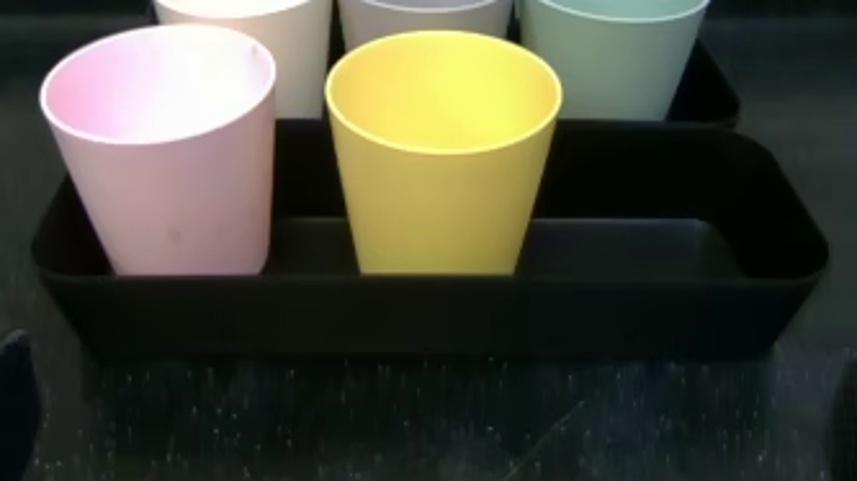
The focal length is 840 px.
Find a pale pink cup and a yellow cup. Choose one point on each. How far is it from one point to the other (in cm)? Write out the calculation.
Pale pink cup: at (158, 96), depth ~ 30.0 cm
Yellow cup: at (443, 96), depth ~ 30.9 cm
Gap in the image plane ~ 10.3 cm
Depth gap = 30.9 - 30.0 = 0.9 cm
Straight-line distance = sqrt(gap in the image plane**2 + depth gap**2) = sqrt(10.3**2 + 0.9**2) = 10.3 cm
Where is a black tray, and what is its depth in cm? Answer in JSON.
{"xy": [678, 250], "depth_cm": 33.8}
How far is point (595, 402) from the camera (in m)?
0.276
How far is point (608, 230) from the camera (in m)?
0.349
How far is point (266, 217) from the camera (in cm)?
30.1
